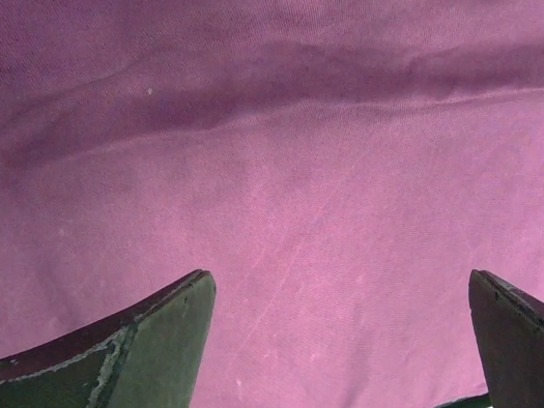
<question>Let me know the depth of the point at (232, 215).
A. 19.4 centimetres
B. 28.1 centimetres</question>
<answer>A.</answer>
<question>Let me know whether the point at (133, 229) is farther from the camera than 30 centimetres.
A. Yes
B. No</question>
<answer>B.</answer>
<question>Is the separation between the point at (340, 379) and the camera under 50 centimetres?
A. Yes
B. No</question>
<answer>A.</answer>
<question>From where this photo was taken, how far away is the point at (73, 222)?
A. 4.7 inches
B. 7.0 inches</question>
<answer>B.</answer>
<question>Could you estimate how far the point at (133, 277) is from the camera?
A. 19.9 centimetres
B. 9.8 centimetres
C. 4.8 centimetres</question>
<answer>A.</answer>
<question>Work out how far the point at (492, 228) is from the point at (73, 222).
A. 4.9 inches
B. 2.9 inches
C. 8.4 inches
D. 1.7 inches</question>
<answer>C.</answer>
